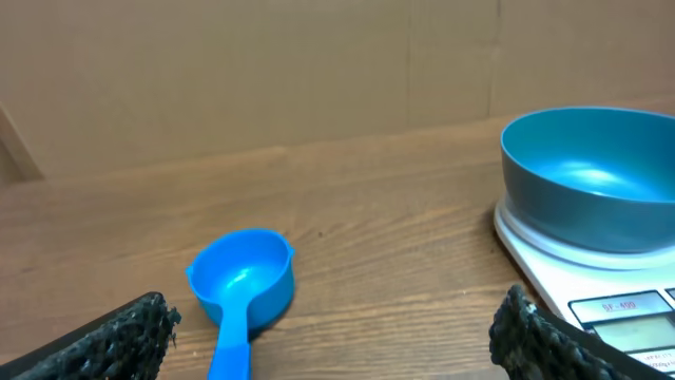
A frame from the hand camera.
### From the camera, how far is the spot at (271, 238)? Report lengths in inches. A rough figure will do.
Around 13 in.

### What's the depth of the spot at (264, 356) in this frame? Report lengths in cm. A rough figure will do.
Around 27 cm.

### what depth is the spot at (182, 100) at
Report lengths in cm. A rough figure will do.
Around 55 cm.

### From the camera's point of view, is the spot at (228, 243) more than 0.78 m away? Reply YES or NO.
NO.

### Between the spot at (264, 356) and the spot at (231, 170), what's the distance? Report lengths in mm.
Around 343 mm.

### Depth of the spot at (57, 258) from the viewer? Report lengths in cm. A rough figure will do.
Around 40 cm.

